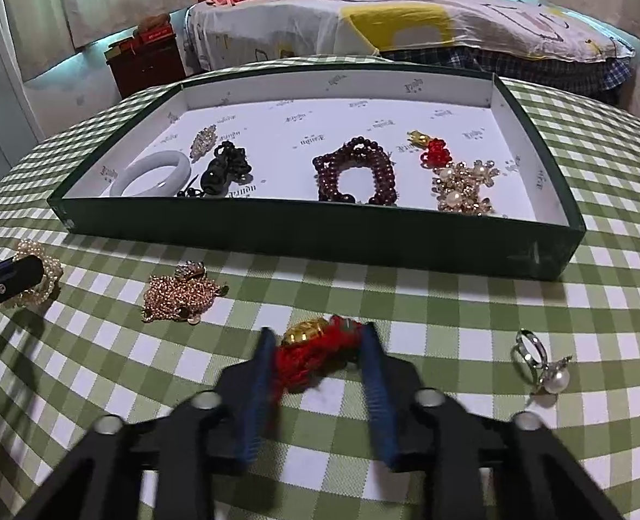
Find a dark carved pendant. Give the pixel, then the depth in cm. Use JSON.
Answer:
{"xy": [224, 170], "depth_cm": 20.2}

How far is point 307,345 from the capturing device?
11.8 centimetres

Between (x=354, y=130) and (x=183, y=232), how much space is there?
0.151 metres

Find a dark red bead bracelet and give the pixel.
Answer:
[354, 170]

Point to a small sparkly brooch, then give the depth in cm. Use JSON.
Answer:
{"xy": [203, 141], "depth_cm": 24.9}

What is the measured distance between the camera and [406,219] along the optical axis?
0.127m

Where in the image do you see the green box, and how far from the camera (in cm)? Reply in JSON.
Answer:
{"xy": [300, 238], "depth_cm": 15.1}

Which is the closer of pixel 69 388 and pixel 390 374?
pixel 390 374

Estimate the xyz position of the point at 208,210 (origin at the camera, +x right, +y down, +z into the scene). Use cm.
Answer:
(-5.2, -2.3, 14.9)

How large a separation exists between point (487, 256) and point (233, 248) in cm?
12.3

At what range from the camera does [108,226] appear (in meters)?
0.183

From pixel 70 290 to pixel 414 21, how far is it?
59.4 centimetres

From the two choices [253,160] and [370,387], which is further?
[253,160]

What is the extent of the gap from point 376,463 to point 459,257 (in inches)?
3.57

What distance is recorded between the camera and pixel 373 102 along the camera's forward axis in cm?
27.5

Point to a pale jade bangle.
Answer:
(153, 173)

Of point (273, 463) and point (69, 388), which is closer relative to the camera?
point (273, 463)

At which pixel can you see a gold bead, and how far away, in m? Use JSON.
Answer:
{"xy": [306, 331], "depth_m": 0.122}

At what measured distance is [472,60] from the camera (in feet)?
1.671

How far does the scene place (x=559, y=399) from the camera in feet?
0.319

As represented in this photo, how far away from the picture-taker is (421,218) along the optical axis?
0.408 ft

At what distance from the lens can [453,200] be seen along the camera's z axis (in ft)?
0.533

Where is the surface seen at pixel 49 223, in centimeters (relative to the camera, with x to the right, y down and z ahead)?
(-24.4, -3.2, 22.5)
